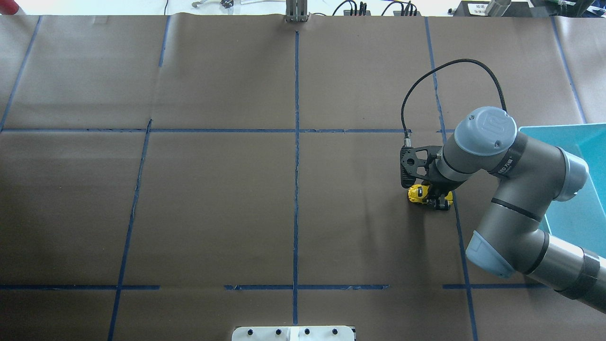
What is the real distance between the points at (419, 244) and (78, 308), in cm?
78.8
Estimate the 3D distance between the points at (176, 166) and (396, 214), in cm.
57.1
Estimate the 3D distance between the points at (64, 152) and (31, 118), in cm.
14.9
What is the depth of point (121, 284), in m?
0.758
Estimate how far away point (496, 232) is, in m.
0.514
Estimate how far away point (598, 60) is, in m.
0.984
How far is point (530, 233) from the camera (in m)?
0.503
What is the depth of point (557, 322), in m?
0.738
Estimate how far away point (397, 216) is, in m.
0.817
